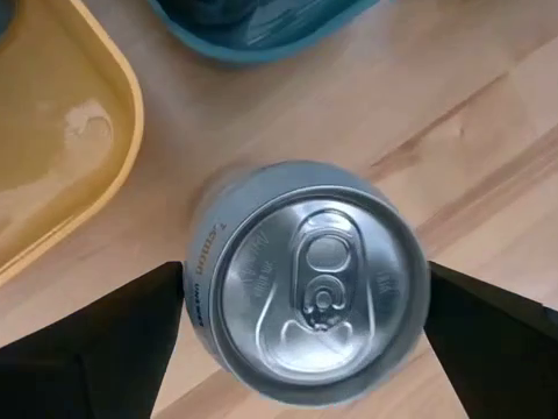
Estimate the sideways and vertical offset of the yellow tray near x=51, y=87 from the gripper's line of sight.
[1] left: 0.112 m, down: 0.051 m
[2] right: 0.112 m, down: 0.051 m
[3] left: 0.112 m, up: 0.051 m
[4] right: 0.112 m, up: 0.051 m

3

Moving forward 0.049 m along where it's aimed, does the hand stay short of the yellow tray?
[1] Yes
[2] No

1

